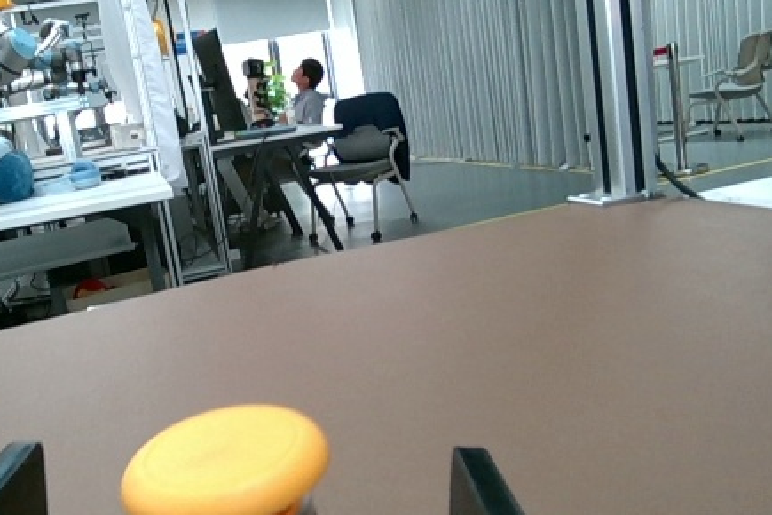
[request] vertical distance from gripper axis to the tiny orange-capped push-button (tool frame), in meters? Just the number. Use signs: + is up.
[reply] 0.026
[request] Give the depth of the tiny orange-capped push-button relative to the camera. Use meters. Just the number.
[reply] 0.112
